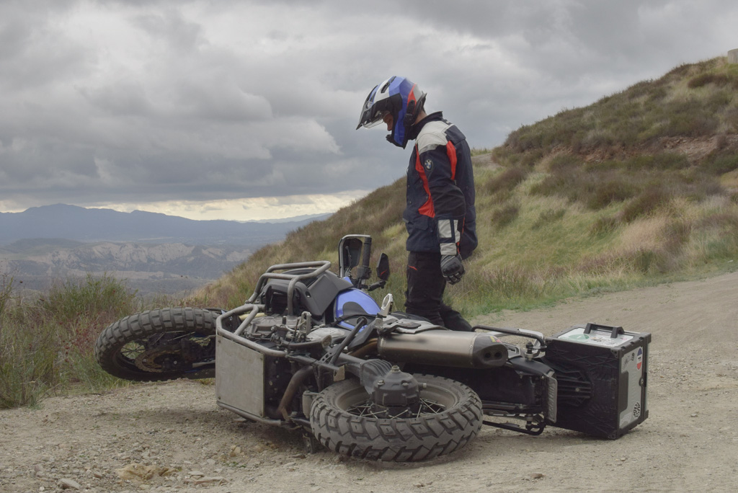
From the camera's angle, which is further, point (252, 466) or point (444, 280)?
point (444, 280)

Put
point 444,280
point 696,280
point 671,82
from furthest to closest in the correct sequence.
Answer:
point 671,82
point 696,280
point 444,280

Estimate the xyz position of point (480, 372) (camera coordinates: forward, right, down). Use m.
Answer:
(3.54, 0.61, 0.69)

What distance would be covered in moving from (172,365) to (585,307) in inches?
236

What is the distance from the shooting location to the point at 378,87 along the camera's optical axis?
471 centimetres

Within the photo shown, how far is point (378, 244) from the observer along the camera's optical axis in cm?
2089

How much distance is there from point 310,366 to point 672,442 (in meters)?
1.84

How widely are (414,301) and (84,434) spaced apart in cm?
224

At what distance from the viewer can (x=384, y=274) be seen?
15.0 feet

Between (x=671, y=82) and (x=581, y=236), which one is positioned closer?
(x=581, y=236)

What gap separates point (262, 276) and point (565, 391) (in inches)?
75.3

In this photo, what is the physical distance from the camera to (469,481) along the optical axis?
2.49 meters

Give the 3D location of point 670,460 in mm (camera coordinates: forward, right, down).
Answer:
(2707, 1257, 894)

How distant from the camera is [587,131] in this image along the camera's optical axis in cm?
2641

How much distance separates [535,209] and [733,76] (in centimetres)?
1330

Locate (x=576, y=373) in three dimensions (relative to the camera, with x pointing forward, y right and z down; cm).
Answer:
(352, 113, 69)

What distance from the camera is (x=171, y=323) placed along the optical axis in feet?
13.9

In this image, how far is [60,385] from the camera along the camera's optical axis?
17.5 feet

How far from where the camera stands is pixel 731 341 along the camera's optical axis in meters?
6.21

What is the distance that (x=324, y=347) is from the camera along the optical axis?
3469 mm

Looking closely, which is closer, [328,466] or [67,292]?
[328,466]

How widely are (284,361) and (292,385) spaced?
0.18 m

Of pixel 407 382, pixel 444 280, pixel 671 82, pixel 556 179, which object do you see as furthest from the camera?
pixel 671 82
